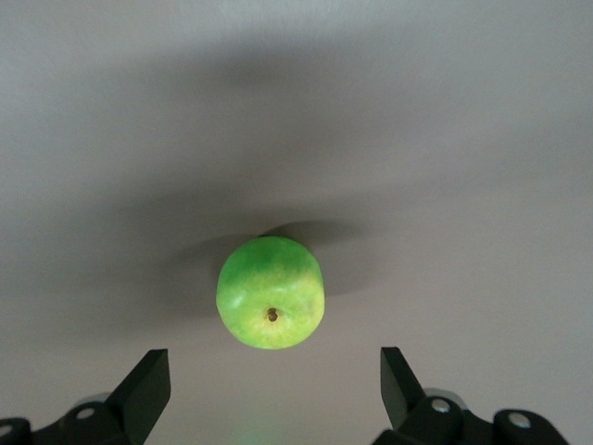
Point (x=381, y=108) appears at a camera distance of 250 mm.
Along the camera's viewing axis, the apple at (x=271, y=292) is 244 mm out.
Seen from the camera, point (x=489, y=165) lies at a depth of 271 mm.
